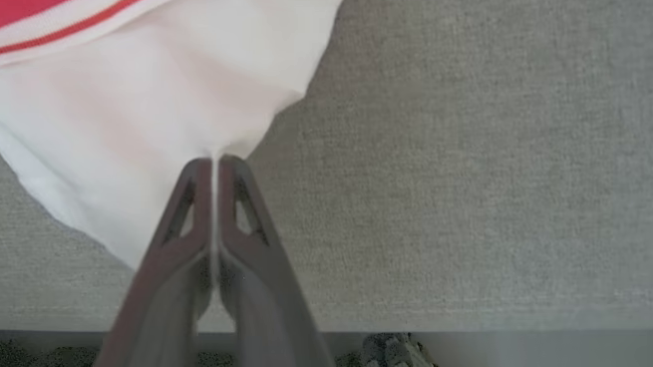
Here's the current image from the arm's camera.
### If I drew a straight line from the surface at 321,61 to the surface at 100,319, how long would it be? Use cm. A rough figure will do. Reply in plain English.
Straight-line distance, the surface at 321,61 to the surface at 100,319: 14 cm.

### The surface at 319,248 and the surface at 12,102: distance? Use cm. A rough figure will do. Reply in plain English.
The surface at 319,248 and the surface at 12,102 sit about 12 cm from each other.

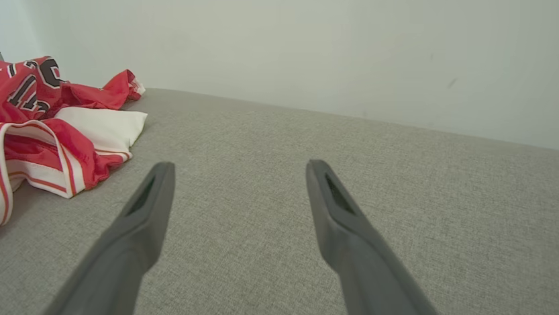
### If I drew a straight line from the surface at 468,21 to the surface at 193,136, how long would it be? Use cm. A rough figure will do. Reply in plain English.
Straight-line distance, the surface at 468,21 to the surface at 193,136: 39 cm.

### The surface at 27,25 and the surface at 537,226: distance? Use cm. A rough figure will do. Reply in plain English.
The surface at 27,25 and the surface at 537,226 sit about 125 cm from each other.

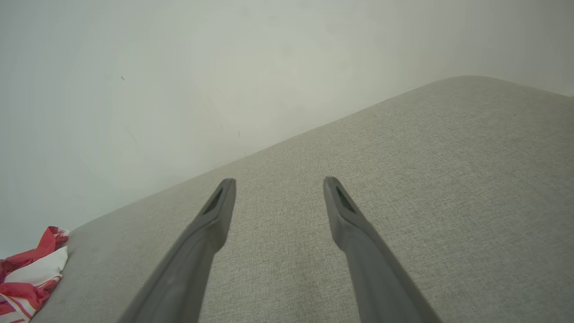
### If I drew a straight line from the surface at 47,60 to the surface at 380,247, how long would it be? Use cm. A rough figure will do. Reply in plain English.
Straight-line distance, the surface at 47,60 to the surface at 380,247: 80 cm.

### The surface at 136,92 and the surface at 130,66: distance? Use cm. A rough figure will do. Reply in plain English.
The surface at 136,92 and the surface at 130,66 sit about 6 cm from each other.

